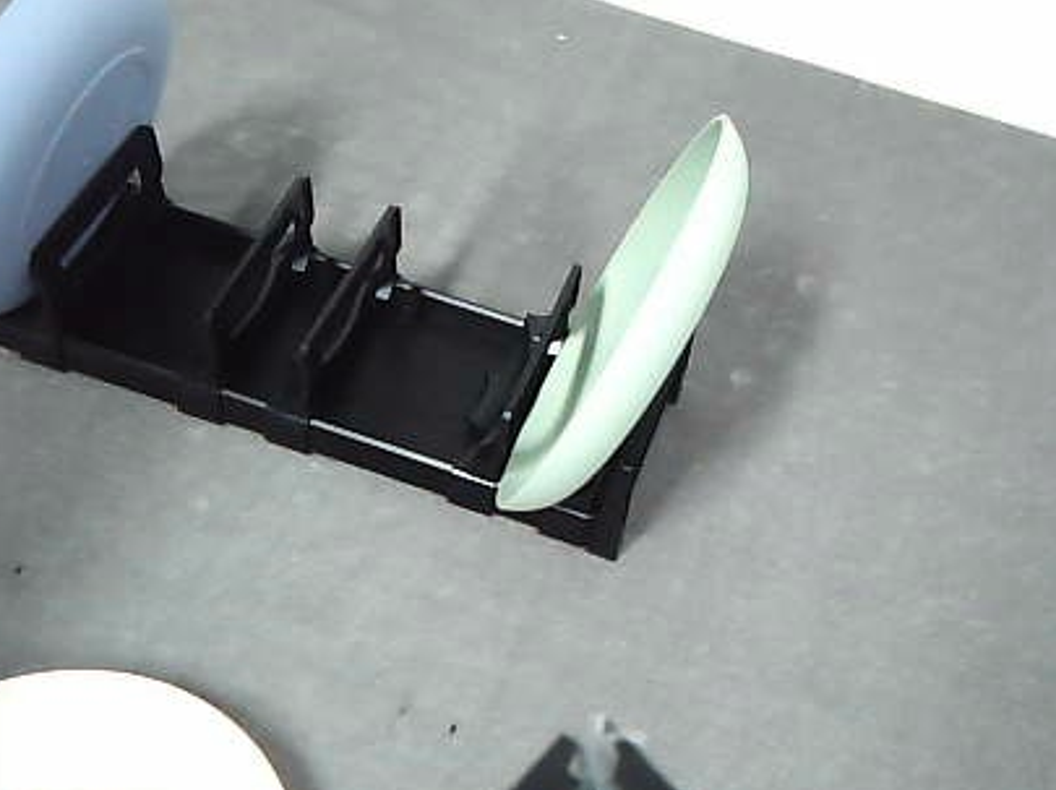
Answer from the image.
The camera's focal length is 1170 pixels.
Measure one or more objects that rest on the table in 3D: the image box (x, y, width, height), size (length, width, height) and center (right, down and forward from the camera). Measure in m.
white plate: [495, 115, 253, 396], [0.144, 0.065, 0.199], [0.040, -0.007, 0.521] m

